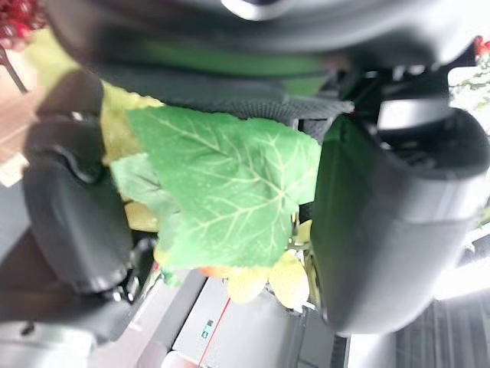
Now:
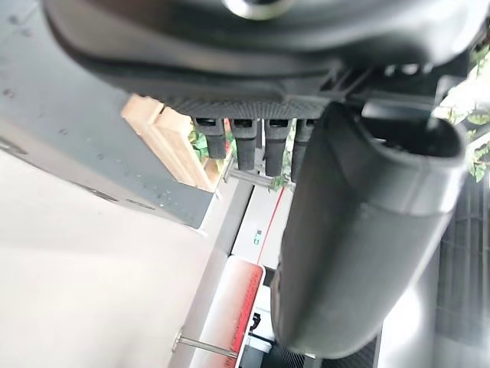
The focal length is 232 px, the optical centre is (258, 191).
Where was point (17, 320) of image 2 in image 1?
out of view
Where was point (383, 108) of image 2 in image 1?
moved
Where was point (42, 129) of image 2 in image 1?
out of view
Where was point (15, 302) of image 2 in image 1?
out of view
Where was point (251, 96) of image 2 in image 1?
on the gripper
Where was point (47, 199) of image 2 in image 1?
out of view
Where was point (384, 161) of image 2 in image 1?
on the gripper
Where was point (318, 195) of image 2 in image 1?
on the gripper
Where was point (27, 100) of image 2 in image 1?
out of view
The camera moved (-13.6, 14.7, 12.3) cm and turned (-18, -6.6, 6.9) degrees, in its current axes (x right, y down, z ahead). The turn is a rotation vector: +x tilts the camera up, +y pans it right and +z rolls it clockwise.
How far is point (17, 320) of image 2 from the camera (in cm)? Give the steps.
Same point in image 1: out of view, so can't triangulate
Depth ≈ 78.0 cm
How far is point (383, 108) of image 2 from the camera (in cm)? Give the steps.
Same point in image 1: it moved, so can't triangulate
Depth ≈ 5.2 cm
